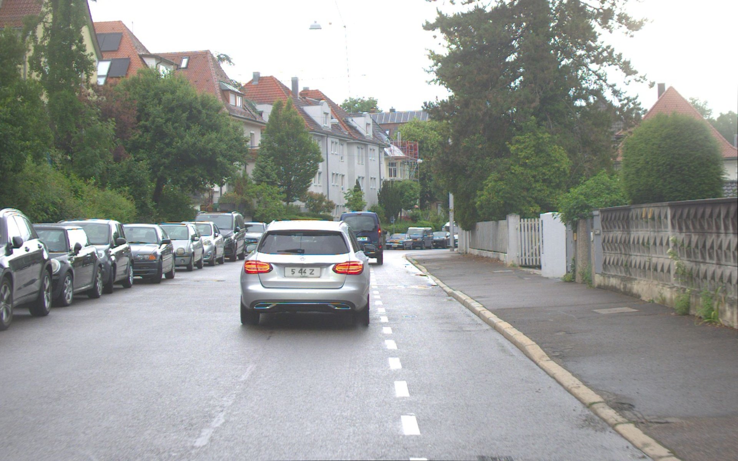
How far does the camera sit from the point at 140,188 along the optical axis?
173ft

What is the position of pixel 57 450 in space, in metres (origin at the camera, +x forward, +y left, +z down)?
(8.64, 2.03, 1.47)

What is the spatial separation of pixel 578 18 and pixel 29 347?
3413cm

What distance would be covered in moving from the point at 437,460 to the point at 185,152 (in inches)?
2190

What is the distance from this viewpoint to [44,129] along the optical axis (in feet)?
114

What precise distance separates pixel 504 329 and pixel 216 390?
22.7 feet

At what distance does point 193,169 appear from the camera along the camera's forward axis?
209 feet

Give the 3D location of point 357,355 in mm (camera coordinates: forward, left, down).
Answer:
(14570, 97, 1426)

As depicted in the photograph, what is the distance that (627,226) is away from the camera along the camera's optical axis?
2227cm

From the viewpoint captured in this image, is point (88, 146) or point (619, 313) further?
point (88, 146)

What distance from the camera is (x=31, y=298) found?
18469mm

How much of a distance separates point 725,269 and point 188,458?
952cm

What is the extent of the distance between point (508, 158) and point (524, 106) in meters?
9.16

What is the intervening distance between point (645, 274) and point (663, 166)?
273 centimetres

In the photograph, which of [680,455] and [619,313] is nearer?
[680,455]

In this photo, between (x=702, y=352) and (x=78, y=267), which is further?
(x=78, y=267)

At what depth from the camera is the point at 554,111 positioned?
45.8m

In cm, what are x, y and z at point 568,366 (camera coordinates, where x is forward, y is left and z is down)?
(1313, -201, 139)

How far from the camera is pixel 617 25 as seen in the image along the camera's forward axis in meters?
44.9

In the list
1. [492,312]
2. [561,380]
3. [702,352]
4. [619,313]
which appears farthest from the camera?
[492,312]

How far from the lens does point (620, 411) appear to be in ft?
33.4

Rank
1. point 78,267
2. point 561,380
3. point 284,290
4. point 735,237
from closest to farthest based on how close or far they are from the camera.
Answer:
point 561,380 → point 735,237 → point 284,290 → point 78,267

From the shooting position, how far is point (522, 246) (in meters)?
38.2
